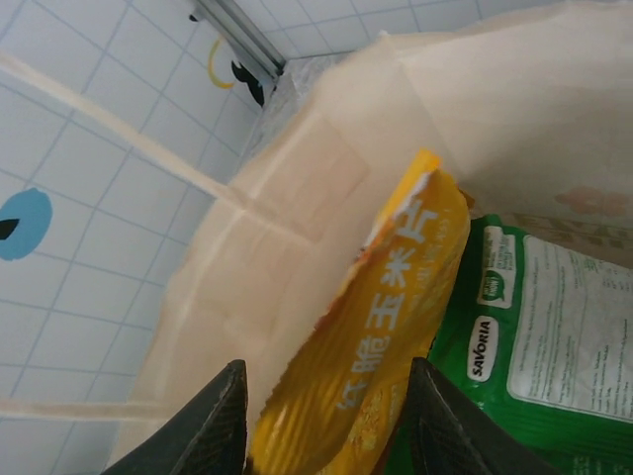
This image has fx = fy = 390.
If this photo were printed mirror-reversed across a two-page spread, which page would the green packet at (535, 338) be on, right or left? left
Is the list [the green packet at (535, 338), the yellow packet at (330, 415)] already sorted by image x from smallest to largest, with x growing rightward? no
Were the two exactly the same model, which would appear tinier in this gripper's view, the yellow packet at (330, 415) or the green packet at (535, 338)? the green packet
